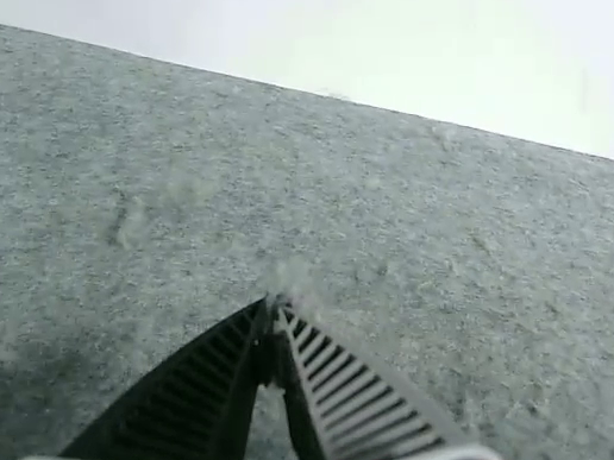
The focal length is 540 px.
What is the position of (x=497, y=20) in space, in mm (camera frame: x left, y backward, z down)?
(-144, -407, -158)

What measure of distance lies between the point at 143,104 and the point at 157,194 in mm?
101

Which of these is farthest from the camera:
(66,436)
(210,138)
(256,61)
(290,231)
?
(256,61)

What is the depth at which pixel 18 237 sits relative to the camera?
0.26 meters

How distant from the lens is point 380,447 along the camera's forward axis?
86mm

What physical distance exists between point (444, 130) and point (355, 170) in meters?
0.12

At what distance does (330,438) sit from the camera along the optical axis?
0.09m

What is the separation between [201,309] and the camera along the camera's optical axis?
0.25 meters

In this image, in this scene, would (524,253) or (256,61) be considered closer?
(524,253)

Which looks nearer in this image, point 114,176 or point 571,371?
point 571,371

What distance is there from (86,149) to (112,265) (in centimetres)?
10.1

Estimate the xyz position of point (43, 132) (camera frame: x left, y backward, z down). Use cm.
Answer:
(16.1, -32.8, -6.0)

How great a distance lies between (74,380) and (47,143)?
0.555ft

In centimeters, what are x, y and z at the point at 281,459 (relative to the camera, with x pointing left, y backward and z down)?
(1.0, -20.5, 8.7)

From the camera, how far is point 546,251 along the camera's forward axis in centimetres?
34.5

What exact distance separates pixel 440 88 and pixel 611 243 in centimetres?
17.5

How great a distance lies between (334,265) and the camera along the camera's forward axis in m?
0.29

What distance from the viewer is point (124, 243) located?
0.27 m

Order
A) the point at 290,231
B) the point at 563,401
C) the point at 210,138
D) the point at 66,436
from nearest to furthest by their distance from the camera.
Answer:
the point at 66,436, the point at 563,401, the point at 290,231, the point at 210,138

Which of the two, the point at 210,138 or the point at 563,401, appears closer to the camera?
the point at 563,401

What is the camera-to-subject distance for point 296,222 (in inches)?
12.39

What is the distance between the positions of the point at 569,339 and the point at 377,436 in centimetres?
23.4

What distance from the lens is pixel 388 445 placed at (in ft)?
0.28
